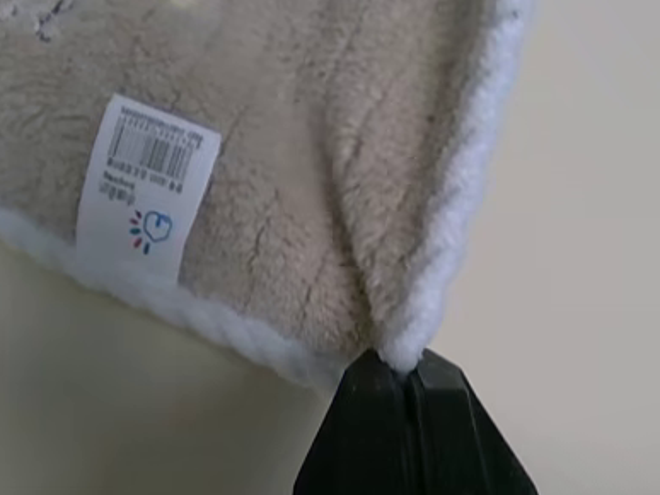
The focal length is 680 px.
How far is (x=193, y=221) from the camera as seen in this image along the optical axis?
13.1 cm

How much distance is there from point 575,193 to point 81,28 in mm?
123

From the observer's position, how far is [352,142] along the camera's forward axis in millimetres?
132

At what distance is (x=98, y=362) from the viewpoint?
0.160 m

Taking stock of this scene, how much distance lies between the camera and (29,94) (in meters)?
0.133

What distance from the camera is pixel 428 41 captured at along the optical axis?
13.7cm

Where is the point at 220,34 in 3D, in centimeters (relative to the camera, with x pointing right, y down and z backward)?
(-2.2, -4.2, -13.8)

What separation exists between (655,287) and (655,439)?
0.040 metres

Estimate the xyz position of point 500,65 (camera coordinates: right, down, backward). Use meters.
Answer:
(0.033, -0.035, -0.134)

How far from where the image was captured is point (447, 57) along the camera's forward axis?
136 millimetres

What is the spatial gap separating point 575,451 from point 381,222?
9.1 cm

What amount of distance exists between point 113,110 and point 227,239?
0.033m

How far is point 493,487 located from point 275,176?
75mm

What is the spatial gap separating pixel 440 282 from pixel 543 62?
87 mm

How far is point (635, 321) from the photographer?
175 millimetres

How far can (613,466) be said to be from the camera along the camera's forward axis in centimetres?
17.2

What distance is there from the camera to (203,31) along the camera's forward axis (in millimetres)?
138

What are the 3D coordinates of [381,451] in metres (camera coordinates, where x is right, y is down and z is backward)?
(0.006, 0.026, -0.084)
